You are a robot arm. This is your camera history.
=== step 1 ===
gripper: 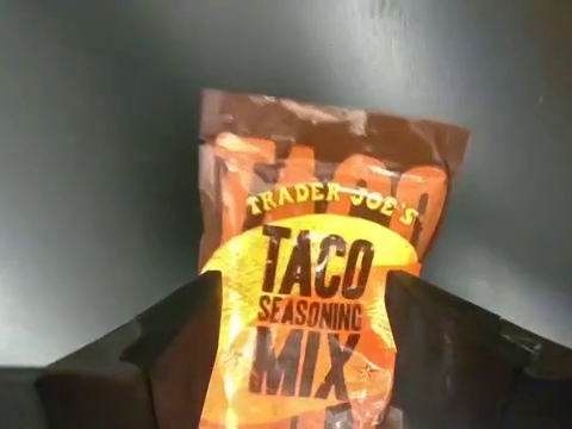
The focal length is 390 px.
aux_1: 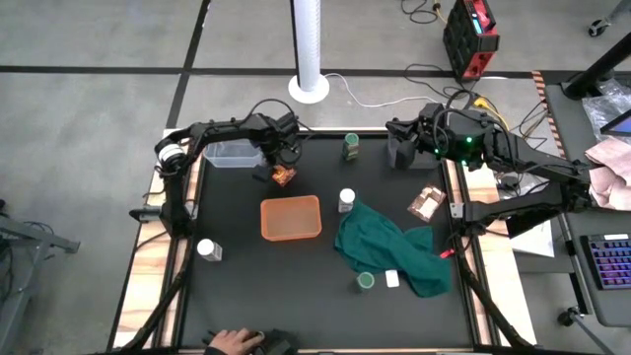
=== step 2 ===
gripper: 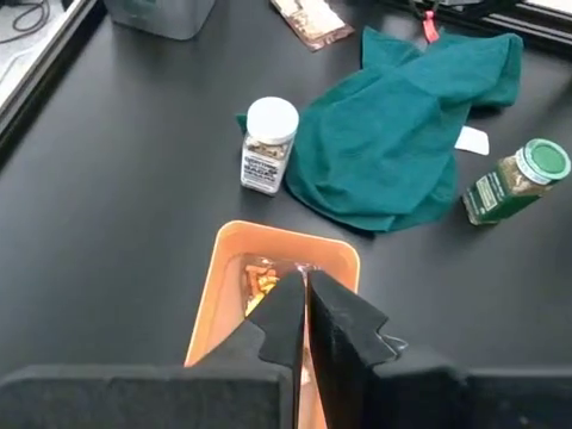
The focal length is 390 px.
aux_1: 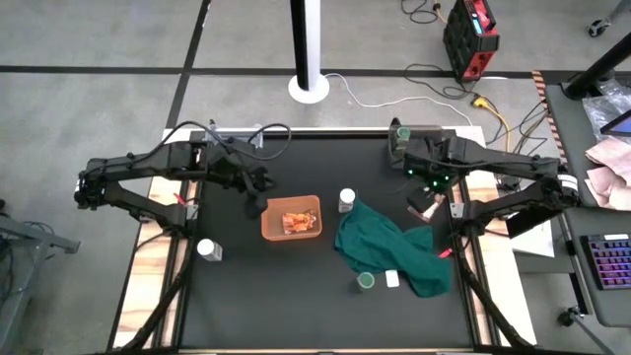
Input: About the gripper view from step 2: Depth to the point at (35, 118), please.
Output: 43.4 centimeters.
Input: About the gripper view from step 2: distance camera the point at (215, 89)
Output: 48.5 centimeters.
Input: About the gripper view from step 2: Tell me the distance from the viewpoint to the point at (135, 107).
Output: 45.8 centimeters.
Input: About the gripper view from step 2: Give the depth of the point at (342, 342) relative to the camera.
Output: 7.0 centimeters.
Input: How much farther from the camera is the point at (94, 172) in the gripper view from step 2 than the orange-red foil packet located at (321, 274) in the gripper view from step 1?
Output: 30.7 centimeters.
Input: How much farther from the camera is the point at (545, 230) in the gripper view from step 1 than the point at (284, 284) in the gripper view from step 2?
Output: 3.0 centimeters.
